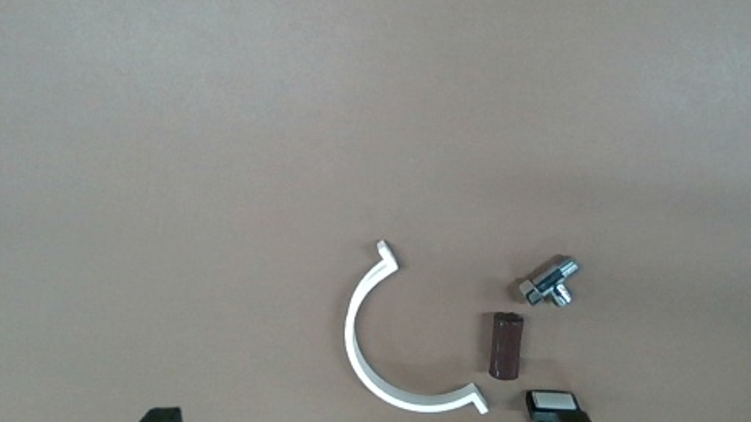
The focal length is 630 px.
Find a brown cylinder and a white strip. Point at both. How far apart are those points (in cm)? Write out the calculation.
Brown cylinder: pixel (505, 354), depth ≈ 60.8 cm
White strip: pixel (387, 392), depth ≈ 62.0 cm
Offset in the image plane ≈ 12.1 cm
Depth offset = 62.0 - 60.8 = 1.2 cm
Total distance = √(offset in the image plane² + depth offset²) = √(12.1² + 1.2²) = 12.2 cm
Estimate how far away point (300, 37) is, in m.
0.575
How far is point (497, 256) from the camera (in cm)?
61.5
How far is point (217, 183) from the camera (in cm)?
59.7
